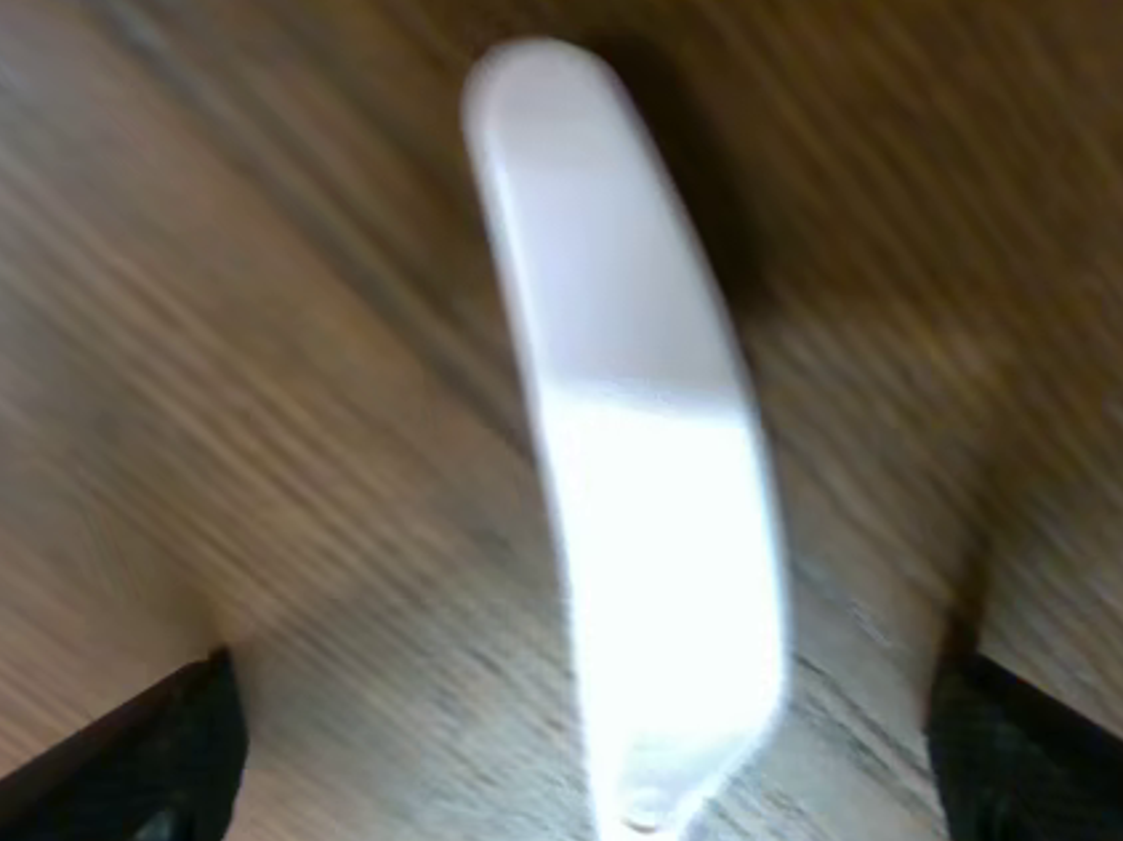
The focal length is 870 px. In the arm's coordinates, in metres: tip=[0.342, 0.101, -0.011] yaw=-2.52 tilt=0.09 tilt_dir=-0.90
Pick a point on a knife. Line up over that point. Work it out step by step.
Knife: at (632, 477)
Where the gripper would land: (587, 705)
Error right in the image ≈ 0.003 m
Error up in the image ≈ 0.028 m
Image right, in the arm's axes = (cos(yaw), sin(yaw)) = (cos(-2.52), sin(-2.52)) = (-0.813, -0.582)
Image up, in the arm's axes = (-sin(yaw), cos(yaw)) = (0.582, -0.813)
Move = error right × image right + error up × image up = 0.003 × (-0.813, -0.582) + 0.028 × (0.582, -0.813) = (0.014, -0.025) m
New position = tip + move = (0.342, 0.101) + (0.014, -0.025) = (0.356, 0.076) m
Distance to move = √(0.014² + (-0.025)²) = 0.029 m
Lined up already (within 0.02 m)? 0.029 ≥ 0.02, so no
